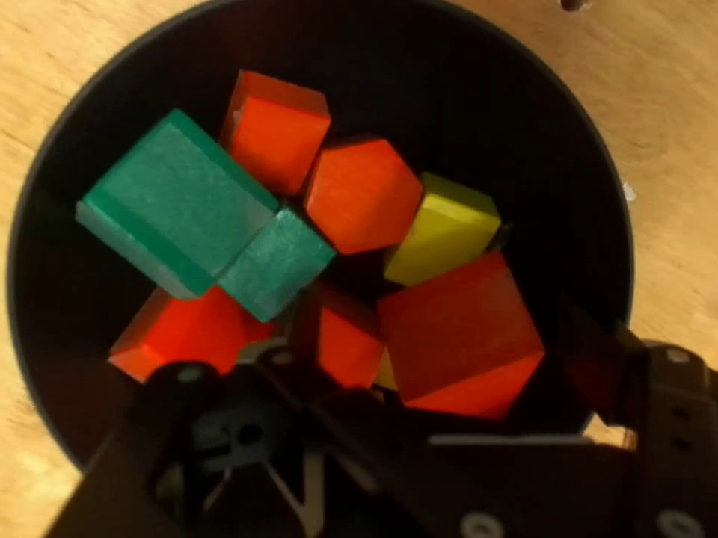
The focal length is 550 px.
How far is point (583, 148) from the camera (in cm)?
14.9
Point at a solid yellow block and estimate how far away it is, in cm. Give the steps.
Pixel: (455, 226)
Edge pixels: (427, 280), (466, 188)
Apparent span = sqrt((466 - 427)^2 + (280 - 188)^2) = 100 px
Real span: about 3.4 cm
Depth = focal length * real span / apparent span = 550 * 3.4 / 100 = 18.7 cm
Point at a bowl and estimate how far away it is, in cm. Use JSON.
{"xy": [434, 84], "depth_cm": 16.8}
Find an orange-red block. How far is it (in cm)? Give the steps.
Pixel: (464, 346)
Edge pixels: (432, 278), (491, 417)
Apparent span = sqrt((491 - 432)^2 + (417 - 278)^2) = 151 px
Real span: about 4.8 cm
Depth = focal length * real span / apparent span = 550 * 4.8 / 151 = 17.5 cm
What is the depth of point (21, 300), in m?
0.14
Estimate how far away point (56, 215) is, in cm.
14.0
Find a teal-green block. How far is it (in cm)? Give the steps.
Pixel: (176, 208)
Edge pixels: (121, 158), (232, 260)
Apparent span = sqrt((232 - 121)^2 + (260 - 158)^2) = 151 px
Real span: about 4.1 cm
Depth = focal length * real span / apparent span = 550 * 4.1 / 151 = 14.9 cm
